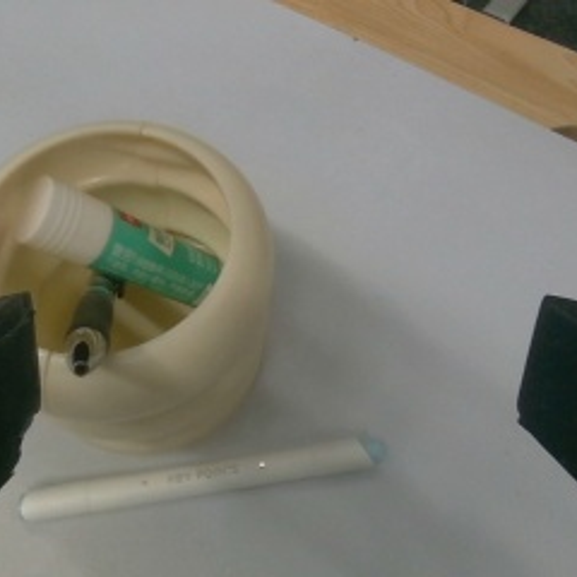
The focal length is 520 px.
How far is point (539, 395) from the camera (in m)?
0.085
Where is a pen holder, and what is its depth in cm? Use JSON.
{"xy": [164, 390], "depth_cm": 14.4}
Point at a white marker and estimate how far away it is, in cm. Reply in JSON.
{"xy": [92, 496], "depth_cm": 20.6}
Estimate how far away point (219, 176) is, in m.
0.165
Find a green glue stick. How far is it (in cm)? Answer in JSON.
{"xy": [75, 227], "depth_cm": 18.0}
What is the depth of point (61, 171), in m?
0.184
